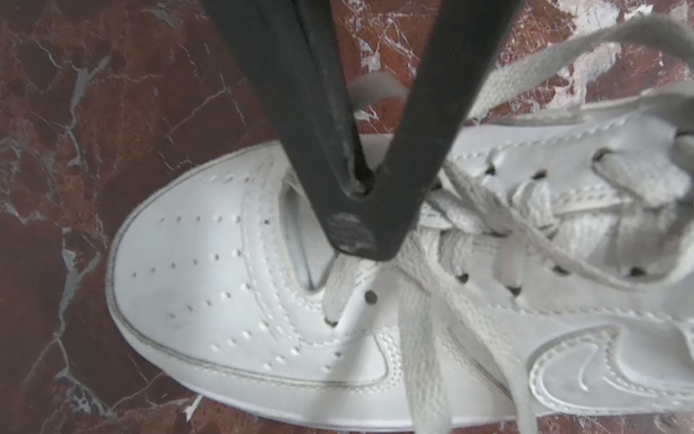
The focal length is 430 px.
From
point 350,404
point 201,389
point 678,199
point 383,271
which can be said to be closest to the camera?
point 678,199

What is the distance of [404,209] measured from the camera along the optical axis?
0.084 m

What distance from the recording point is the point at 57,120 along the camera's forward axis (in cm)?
23.7

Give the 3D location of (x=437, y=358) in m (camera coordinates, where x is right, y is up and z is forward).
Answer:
(0.025, -0.036, 0.114)

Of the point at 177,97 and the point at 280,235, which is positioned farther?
the point at 177,97

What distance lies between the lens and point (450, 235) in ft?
0.322

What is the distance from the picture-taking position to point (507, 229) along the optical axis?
8.6 cm

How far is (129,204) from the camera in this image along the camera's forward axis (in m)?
0.219

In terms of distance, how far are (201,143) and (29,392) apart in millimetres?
126

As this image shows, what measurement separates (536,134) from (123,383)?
0.196 meters

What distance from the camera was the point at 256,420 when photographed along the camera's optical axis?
7.32 inches

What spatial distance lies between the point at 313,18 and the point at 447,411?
103 mm

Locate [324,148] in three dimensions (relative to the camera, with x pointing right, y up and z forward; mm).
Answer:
(-3, 12, 84)

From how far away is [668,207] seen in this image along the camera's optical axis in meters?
0.066

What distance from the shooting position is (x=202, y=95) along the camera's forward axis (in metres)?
0.219

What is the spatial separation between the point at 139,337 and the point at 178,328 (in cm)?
1.7

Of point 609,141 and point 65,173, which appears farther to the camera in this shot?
point 65,173
